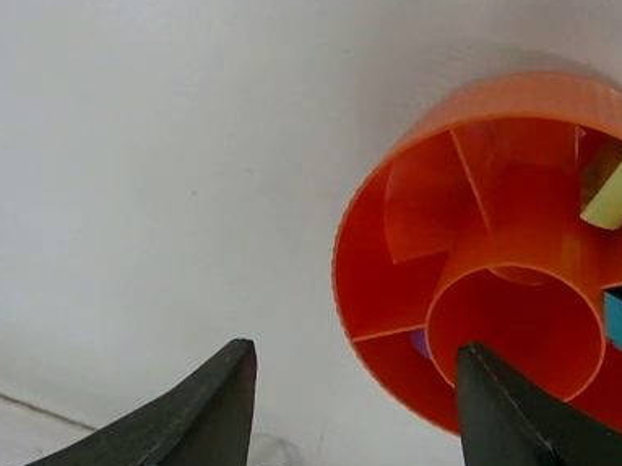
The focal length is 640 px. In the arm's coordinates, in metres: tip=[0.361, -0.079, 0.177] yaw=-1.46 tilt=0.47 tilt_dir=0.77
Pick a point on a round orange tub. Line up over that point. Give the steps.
Round orange tub: at (463, 244)
Spot straight below the gripper: (473, 129)
Gap right in the picture ≈ 0.011 m
Gap up in the picture ≈ -0.016 m
Picture right, in the arm's axes = (cos(yaw), sin(yaw)) = (cos(-1.46), sin(-1.46)) = (0.111, -0.994)
Picture up, in the arm's axes = (-sin(yaw), cos(yaw)) = (0.994, 0.111)
Move = gap right * picture right + gap up * picture up = 0.011 * (0.111, -0.994) + (-0.016) * (0.994, 0.111) = (-0.015, -0.013) m
New position = tip + move = (0.361, -0.079) + (-0.015, -0.013) = (0.346, -0.092) m
Distance to move = sqrt((-0.015)^2 + (-0.013)^2) = 0.01985 m
Lined up already (within 0.02 m)? 0.01985 < 0.02, so yes
